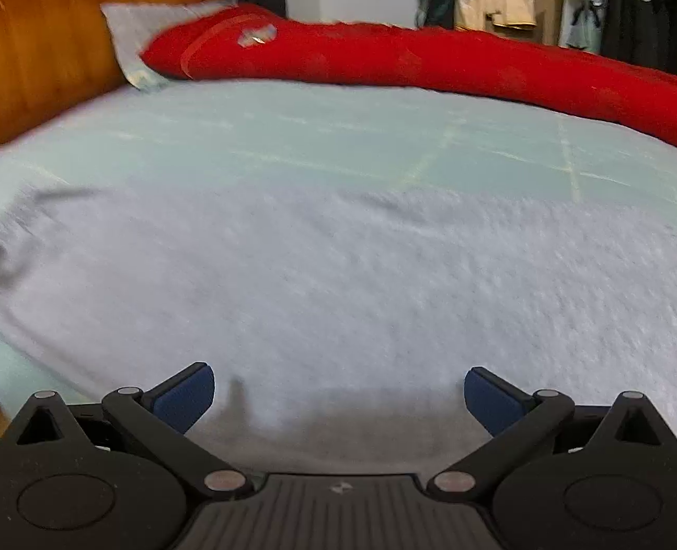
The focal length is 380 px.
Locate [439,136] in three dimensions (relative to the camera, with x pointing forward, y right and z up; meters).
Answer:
(0.490, 0.134, 0.185)

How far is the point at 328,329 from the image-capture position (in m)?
0.217

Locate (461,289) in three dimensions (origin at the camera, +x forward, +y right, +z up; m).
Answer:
(0.237, 0.077, -0.009)

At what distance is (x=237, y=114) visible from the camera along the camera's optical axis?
0.618 meters

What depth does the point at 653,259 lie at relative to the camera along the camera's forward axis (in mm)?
244

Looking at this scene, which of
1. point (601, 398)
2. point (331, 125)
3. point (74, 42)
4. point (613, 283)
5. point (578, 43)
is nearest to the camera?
point (601, 398)

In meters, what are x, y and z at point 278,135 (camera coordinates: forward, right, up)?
(0.508, -0.081, 0.190)

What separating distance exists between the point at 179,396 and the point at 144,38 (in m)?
1.383

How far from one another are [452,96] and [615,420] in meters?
0.746

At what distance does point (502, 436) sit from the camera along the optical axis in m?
0.070

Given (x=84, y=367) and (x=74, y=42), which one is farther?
(x=74, y=42)

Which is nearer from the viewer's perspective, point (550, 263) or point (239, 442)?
point (239, 442)

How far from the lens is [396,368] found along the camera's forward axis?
0.195 metres

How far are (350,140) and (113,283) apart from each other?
1.106ft

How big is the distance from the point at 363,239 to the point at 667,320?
0.229 m

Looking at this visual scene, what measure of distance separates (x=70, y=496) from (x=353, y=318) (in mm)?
186

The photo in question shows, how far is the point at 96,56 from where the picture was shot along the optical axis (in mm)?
987

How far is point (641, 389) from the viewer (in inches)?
6.43

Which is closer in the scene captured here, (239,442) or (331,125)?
(239,442)

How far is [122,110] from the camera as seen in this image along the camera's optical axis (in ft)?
2.560

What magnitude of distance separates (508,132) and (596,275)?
354 mm

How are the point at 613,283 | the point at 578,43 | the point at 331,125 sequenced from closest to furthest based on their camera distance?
the point at 613,283
the point at 331,125
the point at 578,43

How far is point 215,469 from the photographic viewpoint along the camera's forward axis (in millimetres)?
61
